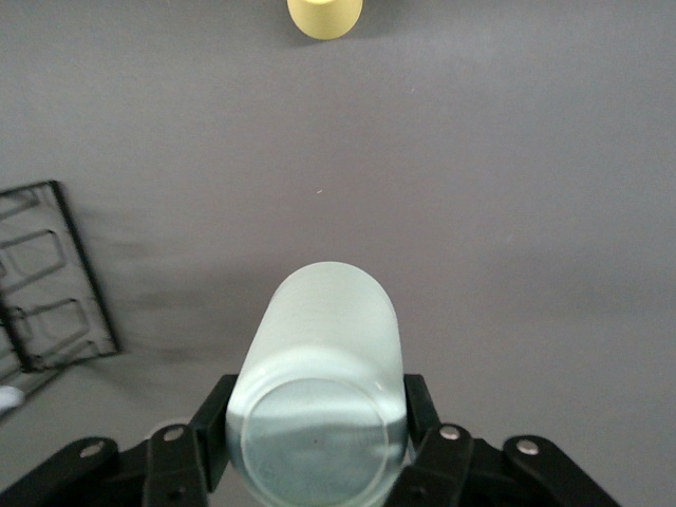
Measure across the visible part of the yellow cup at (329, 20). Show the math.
Physical size: about 6.4 cm
Endpoints: (293, 20), (357, 20)
Apparent size = 357 - 293 = 64 px
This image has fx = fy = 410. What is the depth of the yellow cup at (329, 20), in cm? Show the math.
Depth = focal length * physical size / apparent size = 410 * 6.4 / 64 = 41.0 cm
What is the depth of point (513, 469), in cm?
9.9
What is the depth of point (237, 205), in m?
0.47
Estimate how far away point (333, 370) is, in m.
0.12
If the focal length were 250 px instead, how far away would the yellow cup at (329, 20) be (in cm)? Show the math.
Depth = focal length * physical size / apparent size = 250 * 6.4 / 64 = 25.0 cm
